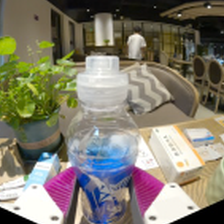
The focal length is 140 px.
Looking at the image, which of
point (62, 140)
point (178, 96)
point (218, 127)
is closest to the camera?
point (62, 140)

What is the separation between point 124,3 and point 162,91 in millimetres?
4849

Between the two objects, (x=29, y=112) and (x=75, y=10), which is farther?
(x=75, y=10)

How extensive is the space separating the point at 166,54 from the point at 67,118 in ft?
11.373

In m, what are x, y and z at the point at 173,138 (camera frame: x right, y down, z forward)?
(0.151, 0.065, 0.308)

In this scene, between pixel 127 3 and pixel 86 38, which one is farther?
pixel 86 38

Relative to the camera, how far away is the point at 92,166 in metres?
0.092

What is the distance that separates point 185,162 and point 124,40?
6.383 metres

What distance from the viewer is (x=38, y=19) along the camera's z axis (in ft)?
6.634

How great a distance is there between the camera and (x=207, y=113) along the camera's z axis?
2.130 metres

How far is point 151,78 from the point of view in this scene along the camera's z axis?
114.5cm

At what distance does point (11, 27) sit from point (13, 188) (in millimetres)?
2041

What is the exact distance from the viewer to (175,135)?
1.049 ft

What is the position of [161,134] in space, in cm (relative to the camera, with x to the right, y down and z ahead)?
(12.3, 5.5, 32.9)

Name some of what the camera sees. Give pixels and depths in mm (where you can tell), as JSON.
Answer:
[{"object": "tabletop", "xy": [207, 170], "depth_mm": 258}, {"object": "water bottle", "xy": [102, 142]}, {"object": "potted plant", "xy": [24, 91], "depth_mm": 228}]

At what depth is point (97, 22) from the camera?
431.6cm

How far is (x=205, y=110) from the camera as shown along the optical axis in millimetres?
2259

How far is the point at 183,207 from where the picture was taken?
0.066m
